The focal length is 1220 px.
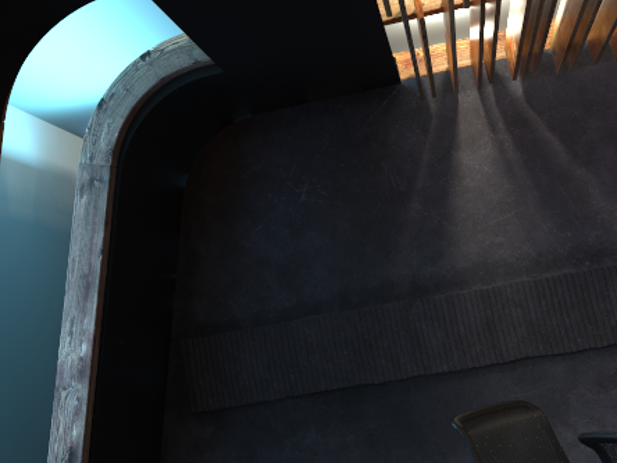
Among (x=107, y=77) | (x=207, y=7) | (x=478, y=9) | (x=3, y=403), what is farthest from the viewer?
(x=107, y=77)

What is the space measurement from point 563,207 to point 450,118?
849 mm

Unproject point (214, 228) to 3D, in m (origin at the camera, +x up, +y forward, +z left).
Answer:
(0.02, 7.96, 0.61)

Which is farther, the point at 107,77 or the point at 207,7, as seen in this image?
the point at 107,77

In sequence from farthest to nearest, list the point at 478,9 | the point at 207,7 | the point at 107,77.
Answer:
the point at 107,77 → the point at 478,9 → the point at 207,7

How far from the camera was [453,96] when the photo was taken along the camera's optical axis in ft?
25.7

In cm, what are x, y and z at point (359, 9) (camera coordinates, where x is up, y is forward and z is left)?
(103, 569, -24)

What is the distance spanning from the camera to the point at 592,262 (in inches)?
302

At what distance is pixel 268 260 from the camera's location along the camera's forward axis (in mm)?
7908

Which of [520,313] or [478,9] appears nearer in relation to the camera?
[478,9]

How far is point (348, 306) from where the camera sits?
7.83 meters

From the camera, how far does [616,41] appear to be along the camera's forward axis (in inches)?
293

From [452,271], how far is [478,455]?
285 centimetres

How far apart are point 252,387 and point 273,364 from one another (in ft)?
0.62

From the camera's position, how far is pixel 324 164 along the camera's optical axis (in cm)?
791

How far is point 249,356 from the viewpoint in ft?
25.8

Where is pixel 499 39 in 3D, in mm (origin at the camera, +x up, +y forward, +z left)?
(1215, 7815, -1204)

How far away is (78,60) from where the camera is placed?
7654 millimetres

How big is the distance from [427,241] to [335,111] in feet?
3.24

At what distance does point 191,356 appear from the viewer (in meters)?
7.91

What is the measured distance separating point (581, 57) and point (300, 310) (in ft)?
7.70

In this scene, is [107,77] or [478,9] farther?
[107,77]

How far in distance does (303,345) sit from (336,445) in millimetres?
614
